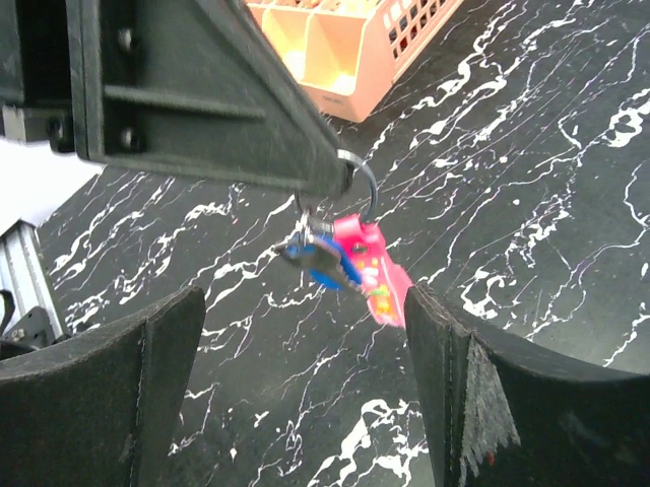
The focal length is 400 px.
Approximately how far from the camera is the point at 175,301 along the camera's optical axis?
0.392ft

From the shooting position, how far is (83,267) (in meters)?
0.522

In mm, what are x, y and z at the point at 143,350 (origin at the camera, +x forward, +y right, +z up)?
(95, -44, -25)

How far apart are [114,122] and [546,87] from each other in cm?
40.3

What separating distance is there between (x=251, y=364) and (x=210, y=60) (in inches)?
11.29

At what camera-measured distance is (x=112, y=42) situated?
116 millimetres

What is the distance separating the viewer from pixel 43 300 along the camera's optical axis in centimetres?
52.1

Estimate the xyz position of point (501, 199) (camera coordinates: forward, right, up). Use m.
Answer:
(0.346, 0.153, 0.042)

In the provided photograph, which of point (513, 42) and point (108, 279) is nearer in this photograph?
point (513, 42)

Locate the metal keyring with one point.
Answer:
(363, 183)

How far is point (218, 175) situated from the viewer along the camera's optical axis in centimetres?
13.6

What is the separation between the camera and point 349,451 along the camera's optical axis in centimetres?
29.2

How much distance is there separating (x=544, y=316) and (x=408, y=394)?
114mm

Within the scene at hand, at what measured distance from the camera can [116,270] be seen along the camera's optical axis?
1.623 ft

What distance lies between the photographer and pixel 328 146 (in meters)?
0.132

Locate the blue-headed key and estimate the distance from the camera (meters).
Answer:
(320, 259), 0.149 meters

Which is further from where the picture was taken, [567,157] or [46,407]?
[567,157]

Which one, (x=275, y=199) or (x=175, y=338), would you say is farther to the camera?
(x=275, y=199)

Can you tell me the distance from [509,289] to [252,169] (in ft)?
0.804
